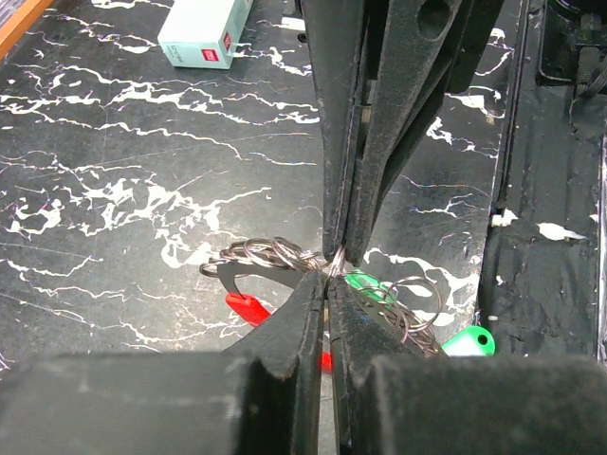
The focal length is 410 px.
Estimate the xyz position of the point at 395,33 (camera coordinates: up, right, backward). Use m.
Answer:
(0.049, 0.024, -0.103)

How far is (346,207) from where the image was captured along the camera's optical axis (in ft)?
0.43

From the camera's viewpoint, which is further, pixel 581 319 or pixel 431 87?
pixel 581 319

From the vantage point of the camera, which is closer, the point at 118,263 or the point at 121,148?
the point at 118,263

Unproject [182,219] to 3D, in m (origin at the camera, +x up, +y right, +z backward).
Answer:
(0.006, -0.088, -0.308)

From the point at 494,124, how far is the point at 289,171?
161 mm

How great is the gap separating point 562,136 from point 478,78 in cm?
8.2

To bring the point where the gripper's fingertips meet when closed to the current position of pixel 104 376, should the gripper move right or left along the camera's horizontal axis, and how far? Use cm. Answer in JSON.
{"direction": "left", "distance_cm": 2.4}

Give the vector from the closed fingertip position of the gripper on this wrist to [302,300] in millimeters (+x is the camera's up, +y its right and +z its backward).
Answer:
(0, -8, 38)

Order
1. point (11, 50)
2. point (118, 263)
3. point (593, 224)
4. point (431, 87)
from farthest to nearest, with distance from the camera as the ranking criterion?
point (11, 50), point (118, 263), point (593, 224), point (431, 87)

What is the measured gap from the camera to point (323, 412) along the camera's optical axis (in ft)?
0.77

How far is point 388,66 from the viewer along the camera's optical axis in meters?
0.11

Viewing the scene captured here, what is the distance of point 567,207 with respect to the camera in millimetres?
269

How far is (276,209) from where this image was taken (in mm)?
300

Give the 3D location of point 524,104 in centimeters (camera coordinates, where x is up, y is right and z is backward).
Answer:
(9.7, 17.5, -31.1)

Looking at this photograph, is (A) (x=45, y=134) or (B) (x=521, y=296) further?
(A) (x=45, y=134)

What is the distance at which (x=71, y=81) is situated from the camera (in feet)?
1.29

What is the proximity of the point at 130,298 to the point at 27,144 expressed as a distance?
7.30 inches

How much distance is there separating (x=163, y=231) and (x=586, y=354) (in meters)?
0.29

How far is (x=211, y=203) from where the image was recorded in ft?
1.02

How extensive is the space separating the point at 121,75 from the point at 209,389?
41.8 cm

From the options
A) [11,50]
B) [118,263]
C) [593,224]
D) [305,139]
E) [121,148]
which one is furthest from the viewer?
[11,50]

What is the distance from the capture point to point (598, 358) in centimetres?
22.2

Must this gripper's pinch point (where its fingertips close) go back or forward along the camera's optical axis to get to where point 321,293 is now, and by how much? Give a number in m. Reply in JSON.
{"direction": "back", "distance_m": 0.027}

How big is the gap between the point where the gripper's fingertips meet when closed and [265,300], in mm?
129

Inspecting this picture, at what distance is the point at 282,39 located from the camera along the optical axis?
0.38 metres

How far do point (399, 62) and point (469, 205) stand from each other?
19.7cm
